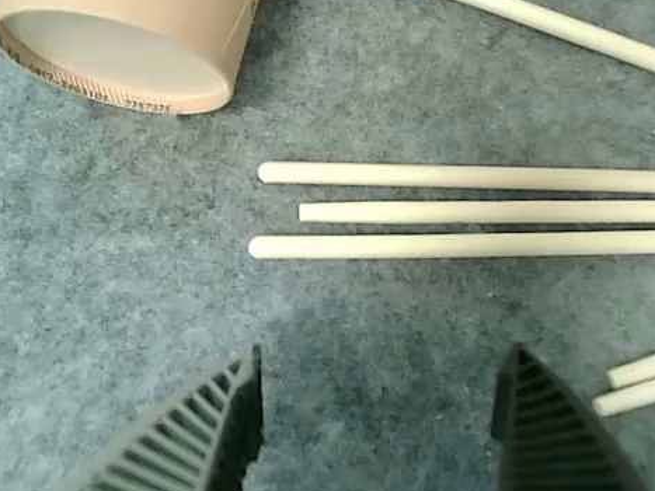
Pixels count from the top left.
Give me the depth of the point at (23, 439). No need to be exact. Don't use digits.
one hundred fifty-eight millimetres
Give me the depth of the point at (243, 125). No need to be exact. Don't use digits.
one hundred seventy-three millimetres
Give me the depth of the point at (44, 209). No need to be exact. Don't use digits.
one hundred sixty-six millimetres
Give me the depth of the point at (543, 117). No need to be exact. Don't use digits.
one hundred seventy-nine millimetres
Give me the depth of the point at (66, 45). No need to be exact. Don't use digits.
one hundred fifty millimetres
Give me the depth of the point at (585, 124). No need to be exact. Don't use digits.
one hundred seventy-nine millimetres
Check whether the distance from the camera to the point at (361, 166) is below 300 millimetres.
yes
